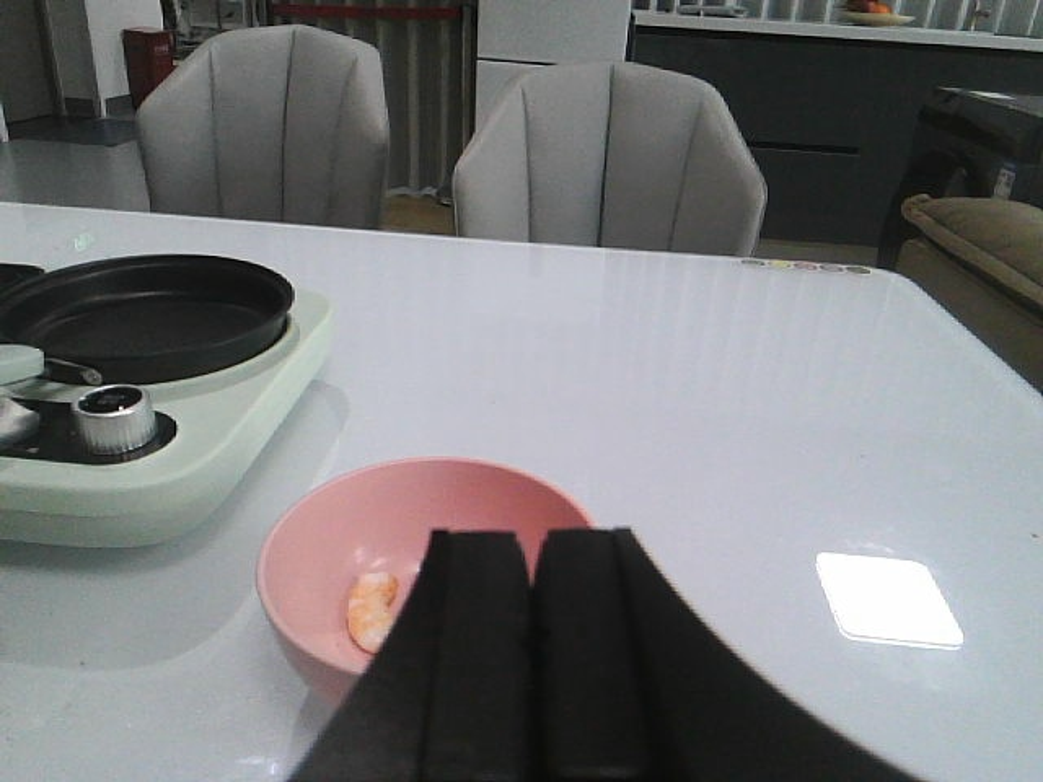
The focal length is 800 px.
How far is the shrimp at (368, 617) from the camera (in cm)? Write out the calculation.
True size ≈ 3.5 cm
Edge pixels: (364, 650), (376, 572)
Size in pixels = √((376 - 364)² + (650 - 572)²) = 79 px
Distance = focal length · true size / size in pixels = 800 · 3.5 / 79 = 35.4 cm
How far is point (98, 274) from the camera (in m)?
0.534
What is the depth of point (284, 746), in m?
0.305
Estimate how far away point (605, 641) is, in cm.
9.0
